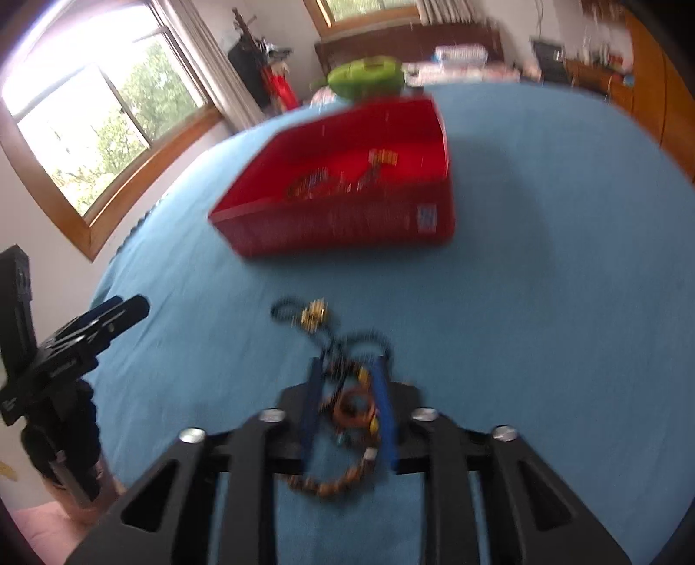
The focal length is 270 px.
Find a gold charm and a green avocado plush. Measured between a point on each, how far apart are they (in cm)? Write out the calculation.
Gold charm: at (315, 314), depth ≈ 21.4 cm
Green avocado plush: at (370, 77), depth ≈ 43.8 cm
Offset in the image plane ≈ 50.1 cm
Depth offset = 43.8 - 21.4 = 22.4 cm
Total distance = sqrt(offset in the image plane^2 + depth offset^2) = sqrt(50.1^2 + 22.4^2) = 54.9 cm
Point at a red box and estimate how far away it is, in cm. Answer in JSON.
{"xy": [408, 207], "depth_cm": 18.8}
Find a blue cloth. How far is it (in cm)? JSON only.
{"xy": [554, 318], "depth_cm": 15.1}
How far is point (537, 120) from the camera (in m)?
0.285
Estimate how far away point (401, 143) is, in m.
0.340
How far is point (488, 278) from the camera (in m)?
0.187
